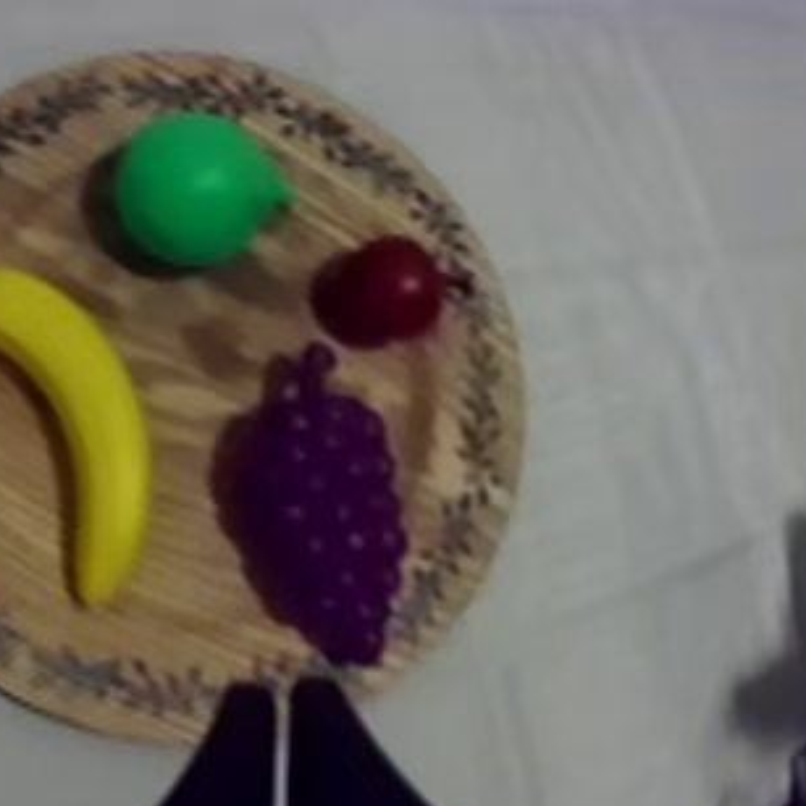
If the banana were knocked directly away from the small red fruit near (376, 290), would it slide toward the right or left edge of the picture?

left

Suppose the robot spins its wrist half a turn around the camera's viewing axis. Would the banana then appear left or right of the small red fruit near (376, 290)?

right

